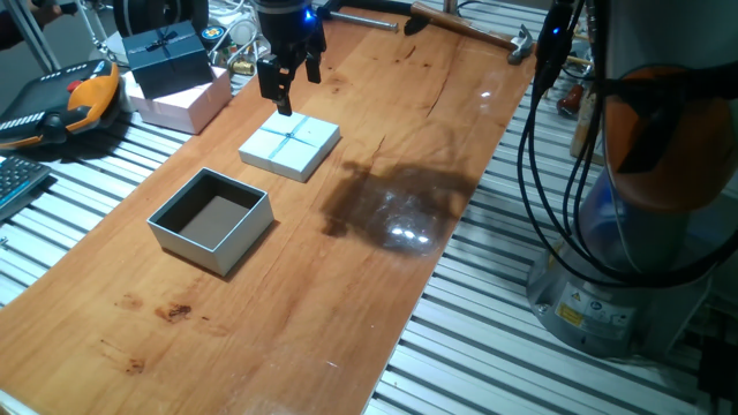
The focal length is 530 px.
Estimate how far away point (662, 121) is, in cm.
47.8
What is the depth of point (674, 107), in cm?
47.0
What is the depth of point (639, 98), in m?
0.484
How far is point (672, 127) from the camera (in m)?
0.475
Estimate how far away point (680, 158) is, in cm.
48.1
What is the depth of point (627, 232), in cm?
65.9
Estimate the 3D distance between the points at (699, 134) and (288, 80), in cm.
52.1
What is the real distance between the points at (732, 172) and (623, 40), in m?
0.159
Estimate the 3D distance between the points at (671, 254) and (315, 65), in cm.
57.0
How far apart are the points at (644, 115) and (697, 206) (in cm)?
10.4
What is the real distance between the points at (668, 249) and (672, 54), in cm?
28.4
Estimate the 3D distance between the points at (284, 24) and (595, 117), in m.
0.415
